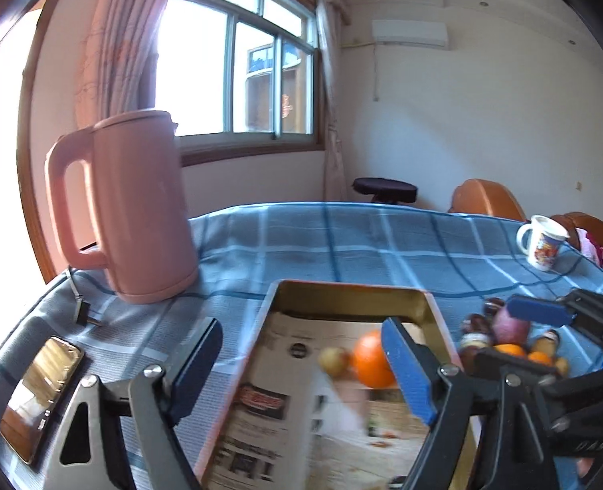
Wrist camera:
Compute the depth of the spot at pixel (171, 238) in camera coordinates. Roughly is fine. ~271 millimetres
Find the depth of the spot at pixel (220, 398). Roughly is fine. ~150 millimetres
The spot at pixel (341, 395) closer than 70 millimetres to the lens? no
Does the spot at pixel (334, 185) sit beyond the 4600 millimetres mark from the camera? no
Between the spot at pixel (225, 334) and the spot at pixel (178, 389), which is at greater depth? the spot at pixel (225, 334)
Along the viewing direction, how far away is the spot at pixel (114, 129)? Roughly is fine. ~178 millimetres
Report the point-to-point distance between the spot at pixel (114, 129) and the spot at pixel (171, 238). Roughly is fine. ~152 millimetres
